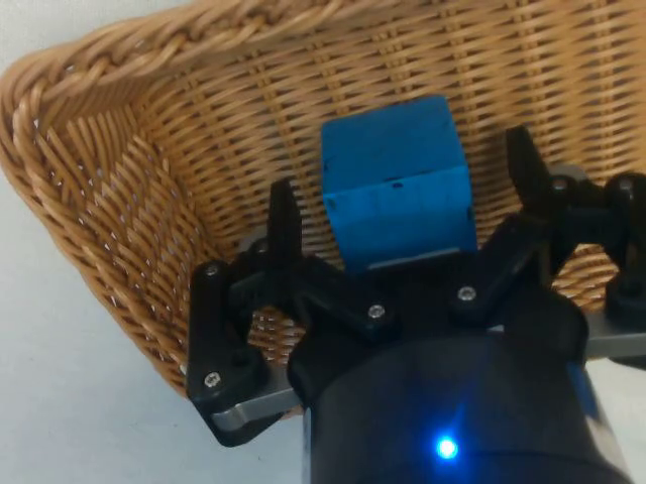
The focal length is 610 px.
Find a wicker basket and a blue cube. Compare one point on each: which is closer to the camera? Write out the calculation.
Wicker basket: at (148, 131), depth ≈ 25.0 cm
Blue cube: at (398, 199), depth ≈ 20.4 cm
Comparison: 20.4 < 25.0
Answer: blue cube
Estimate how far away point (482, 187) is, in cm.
26.8
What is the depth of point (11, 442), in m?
0.434
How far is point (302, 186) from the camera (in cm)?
26.8
